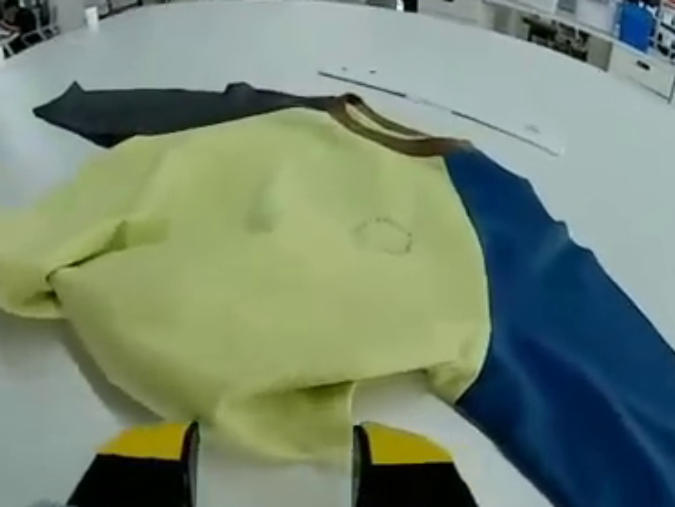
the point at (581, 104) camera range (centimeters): 43.6
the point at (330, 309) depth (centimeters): 14.3
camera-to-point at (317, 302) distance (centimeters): 14.5
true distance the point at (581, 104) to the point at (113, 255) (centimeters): 57.3
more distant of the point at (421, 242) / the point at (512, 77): point at (512, 77)
